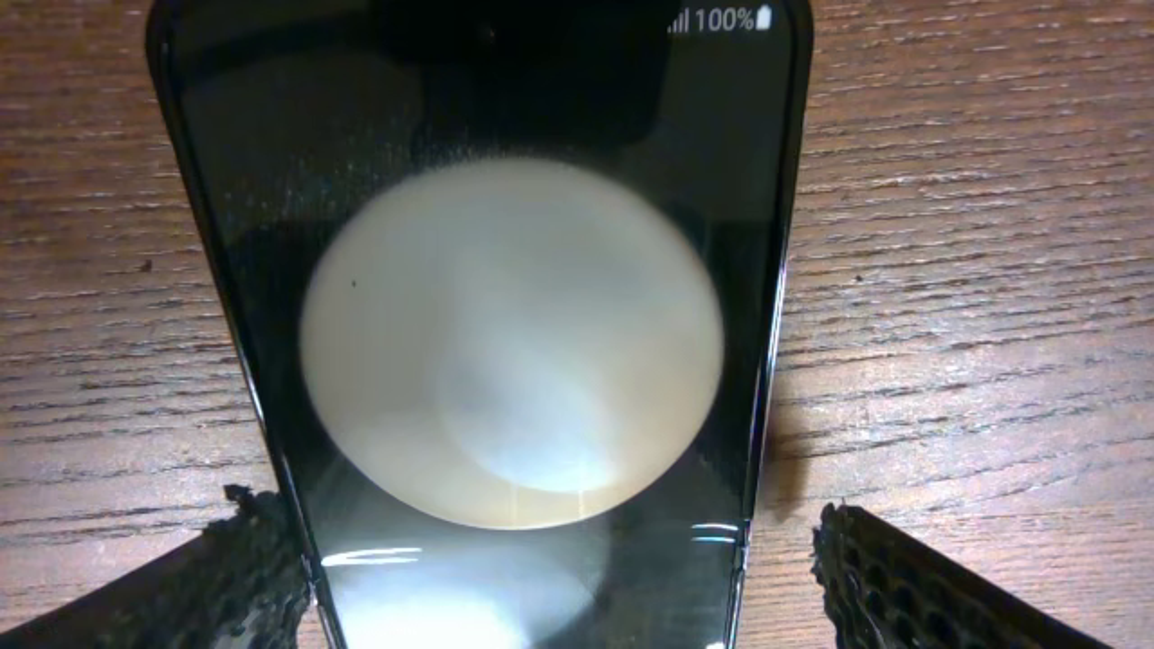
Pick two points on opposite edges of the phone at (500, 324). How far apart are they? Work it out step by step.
True size ≈ 7.5 cm
Endpoints: (231, 324), (778, 324)
Apparent size = 778 - 231 = 547 px
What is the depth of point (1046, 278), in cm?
8.5
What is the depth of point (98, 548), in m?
0.094
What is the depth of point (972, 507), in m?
0.103
